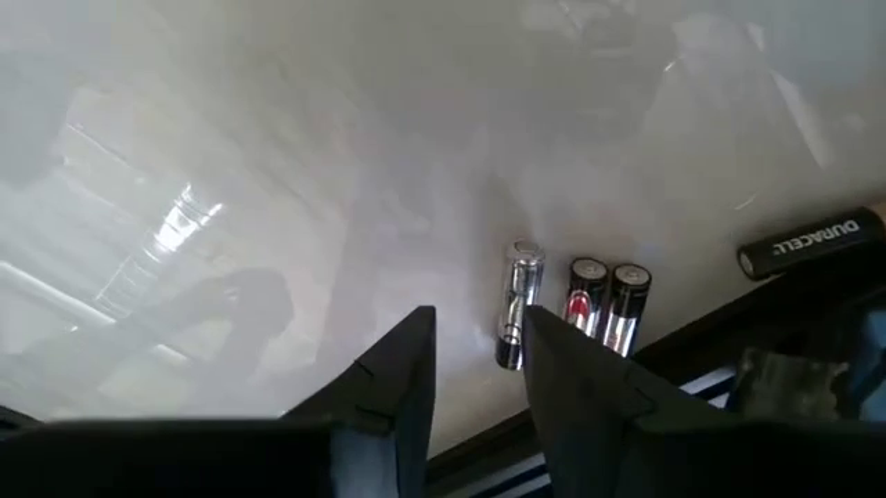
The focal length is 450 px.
1. Find the depth of the dark battery at (x=589, y=271). Use inches. Reply in plain English.
Roughly 5.0 inches.
2. How far vertically does the dark battery at (x=589, y=271) sit from the gripper's forward line, in the gripper's own frame? Use inches. Reply in plain English.
Jog 0.2 inches up.
3. The dark battery at (x=589, y=271), relative to the gripper: left side or right side? Reply in plain English.
Going by the photo, right.
